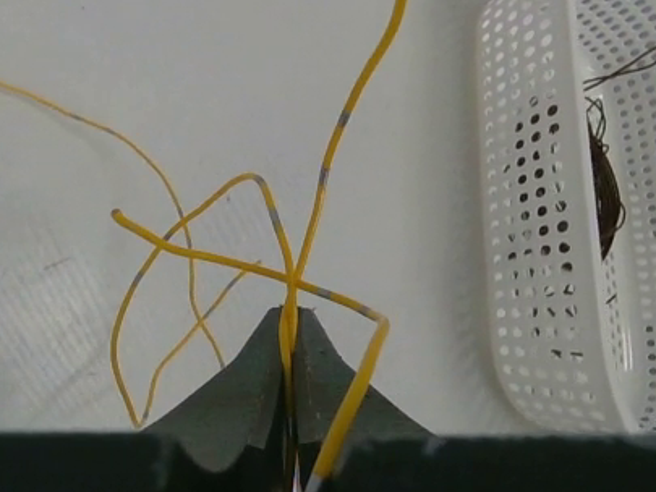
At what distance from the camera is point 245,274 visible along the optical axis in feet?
0.93

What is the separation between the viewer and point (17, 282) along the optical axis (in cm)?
21.8

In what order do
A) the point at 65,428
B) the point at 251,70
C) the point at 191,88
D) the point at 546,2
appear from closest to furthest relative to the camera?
the point at 65,428 < the point at 191,88 < the point at 251,70 < the point at 546,2

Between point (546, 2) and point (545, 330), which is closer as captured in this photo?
point (545, 330)

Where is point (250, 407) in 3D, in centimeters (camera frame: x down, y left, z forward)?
(2.2, 1.1, 8.7)

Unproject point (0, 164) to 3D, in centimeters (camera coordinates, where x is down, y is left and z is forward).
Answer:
(-2.9, 11.8, 22.2)

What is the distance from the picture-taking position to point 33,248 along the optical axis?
224mm

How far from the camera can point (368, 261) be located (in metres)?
0.34

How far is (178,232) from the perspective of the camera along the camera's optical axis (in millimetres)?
265

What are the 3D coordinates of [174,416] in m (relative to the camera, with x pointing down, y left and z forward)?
(0.023, 0.021, 0.084)

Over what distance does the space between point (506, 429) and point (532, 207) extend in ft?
0.45

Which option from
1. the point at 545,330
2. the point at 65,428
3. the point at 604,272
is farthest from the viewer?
the point at 604,272

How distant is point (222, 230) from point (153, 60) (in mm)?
80

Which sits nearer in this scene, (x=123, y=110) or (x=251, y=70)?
(x=123, y=110)

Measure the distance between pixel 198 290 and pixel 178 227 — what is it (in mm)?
28

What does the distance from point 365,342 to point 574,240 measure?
125 millimetres

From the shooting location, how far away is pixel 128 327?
24.2 cm

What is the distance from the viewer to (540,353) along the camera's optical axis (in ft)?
1.18

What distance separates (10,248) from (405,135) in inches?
9.29

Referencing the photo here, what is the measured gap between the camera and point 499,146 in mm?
403

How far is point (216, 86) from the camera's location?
0.964 feet

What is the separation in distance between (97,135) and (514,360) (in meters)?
0.26

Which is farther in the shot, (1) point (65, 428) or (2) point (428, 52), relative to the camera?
(2) point (428, 52)
